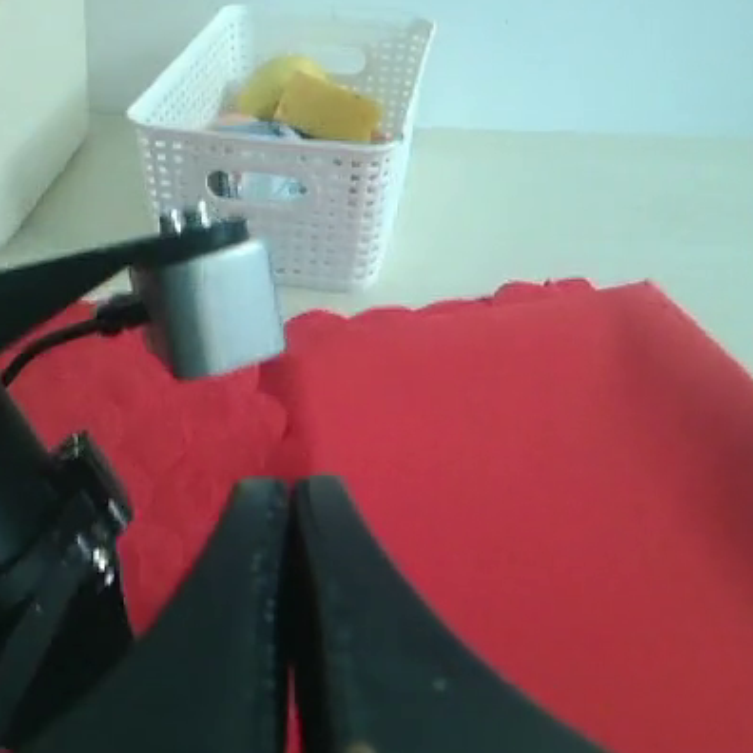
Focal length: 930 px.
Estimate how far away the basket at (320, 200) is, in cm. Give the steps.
Real span ≈ 15.0 cm
Edges: (131, 108), (407, 161)
Span in the image = √((407 - 131)² + (161 - 108)²) = 281 px
Depth = focal length × real span / span in the image = 930 × 15.0 / 281 = 49.6 cm
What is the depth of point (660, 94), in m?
0.663
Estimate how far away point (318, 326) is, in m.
0.478
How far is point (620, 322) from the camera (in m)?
0.467
